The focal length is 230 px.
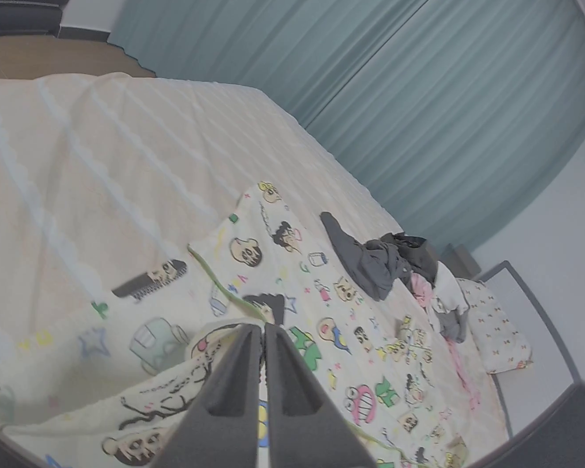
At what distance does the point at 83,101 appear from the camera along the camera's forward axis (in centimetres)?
19.1

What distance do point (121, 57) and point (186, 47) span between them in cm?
54.5

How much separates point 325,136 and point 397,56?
661mm

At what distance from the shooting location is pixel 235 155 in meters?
0.402

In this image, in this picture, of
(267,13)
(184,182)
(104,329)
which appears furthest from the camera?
(267,13)

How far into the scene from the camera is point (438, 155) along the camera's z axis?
135.1cm

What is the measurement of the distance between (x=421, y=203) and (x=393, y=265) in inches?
49.61

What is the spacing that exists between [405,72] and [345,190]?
952 millimetres

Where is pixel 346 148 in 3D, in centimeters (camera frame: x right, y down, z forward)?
(35.2, -53.8, 138.9)

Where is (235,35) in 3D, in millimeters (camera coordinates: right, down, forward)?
(-314, -1207, 1061)

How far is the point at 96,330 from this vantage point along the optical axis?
11.0 centimetres

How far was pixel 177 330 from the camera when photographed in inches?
6.09

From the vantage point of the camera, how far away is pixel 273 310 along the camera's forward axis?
0.219 meters

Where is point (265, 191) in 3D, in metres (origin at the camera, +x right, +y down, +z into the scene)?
(-0.043, -0.069, 0.365)

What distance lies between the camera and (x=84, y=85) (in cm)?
20.4

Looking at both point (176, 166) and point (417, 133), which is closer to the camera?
point (176, 166)

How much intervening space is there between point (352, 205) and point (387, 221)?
413 mm

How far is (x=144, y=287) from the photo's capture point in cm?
15.2

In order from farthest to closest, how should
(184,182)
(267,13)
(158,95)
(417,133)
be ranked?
1. (417,133)
2. (267,13)
3. (158,95)
4. (184,182)

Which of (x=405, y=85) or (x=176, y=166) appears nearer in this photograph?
(x=176, y=166)

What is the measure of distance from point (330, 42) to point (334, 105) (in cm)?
38.2

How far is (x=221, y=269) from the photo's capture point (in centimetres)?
22.0

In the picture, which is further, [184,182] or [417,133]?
[417,133]
